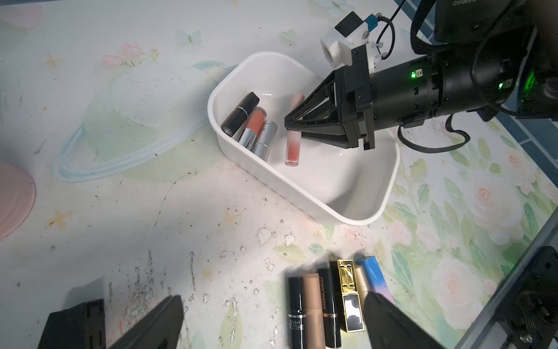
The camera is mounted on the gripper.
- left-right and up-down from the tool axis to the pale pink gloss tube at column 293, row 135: Right 2.7 cm, up 2.9 cm
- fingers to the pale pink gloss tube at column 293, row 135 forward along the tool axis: 19.4 cm
